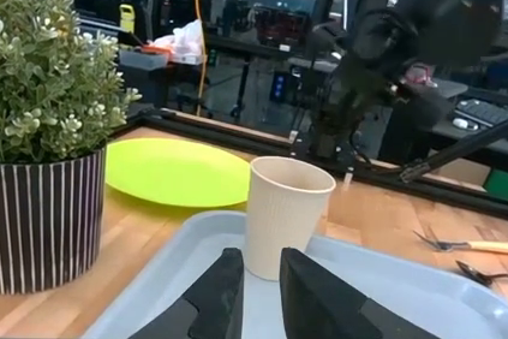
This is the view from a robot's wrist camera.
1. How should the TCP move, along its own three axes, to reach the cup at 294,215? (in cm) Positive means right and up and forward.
[5.6, -8.5, 24.7]
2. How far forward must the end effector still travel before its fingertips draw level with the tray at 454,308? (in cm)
25.4
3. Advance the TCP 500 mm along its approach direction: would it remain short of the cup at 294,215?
No
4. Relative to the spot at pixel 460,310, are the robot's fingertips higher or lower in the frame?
Higher
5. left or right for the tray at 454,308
right
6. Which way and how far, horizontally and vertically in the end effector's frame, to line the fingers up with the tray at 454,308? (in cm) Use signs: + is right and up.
[23.6, -19.5]
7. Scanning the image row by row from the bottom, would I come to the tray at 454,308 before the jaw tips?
Yes
